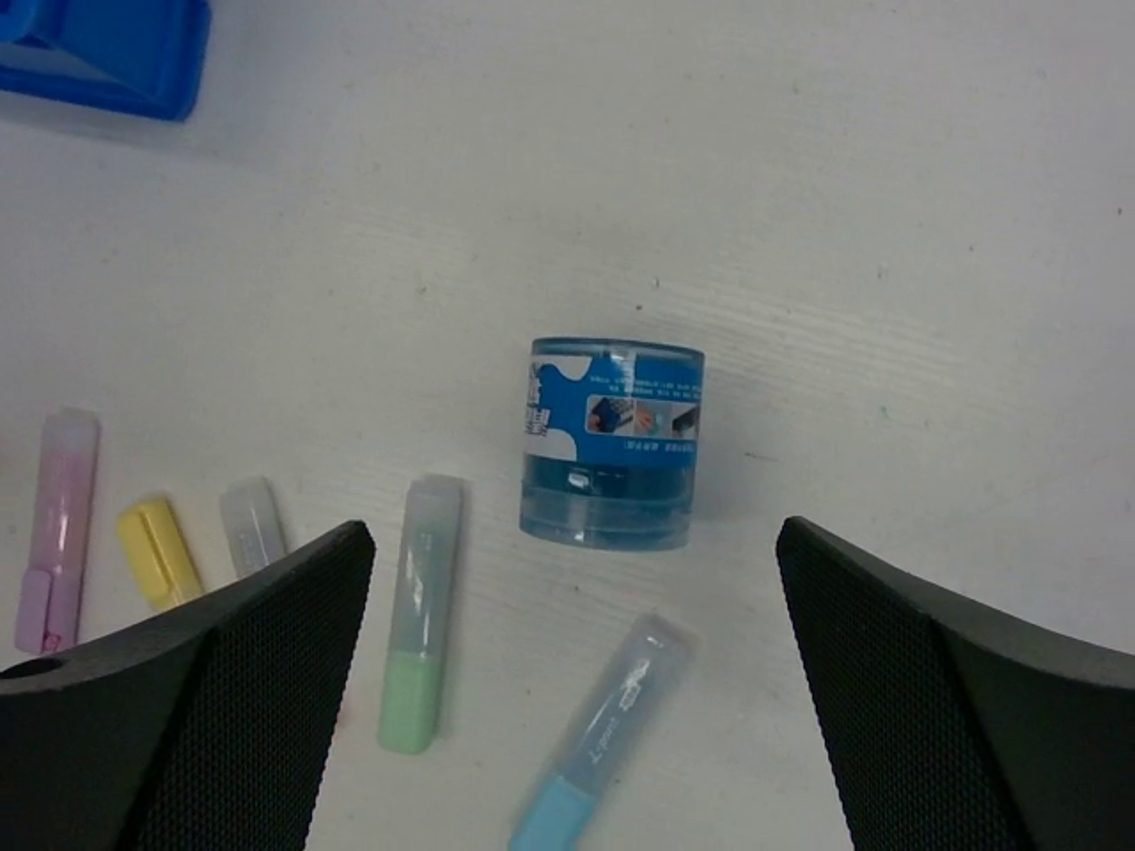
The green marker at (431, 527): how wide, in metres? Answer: 0.024
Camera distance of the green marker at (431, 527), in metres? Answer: 0.304
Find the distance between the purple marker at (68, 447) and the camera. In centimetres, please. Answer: 32.8
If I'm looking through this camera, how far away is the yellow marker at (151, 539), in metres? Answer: 0.318
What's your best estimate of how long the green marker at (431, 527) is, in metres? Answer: 0.120
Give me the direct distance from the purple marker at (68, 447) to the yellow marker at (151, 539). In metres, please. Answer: 0.063
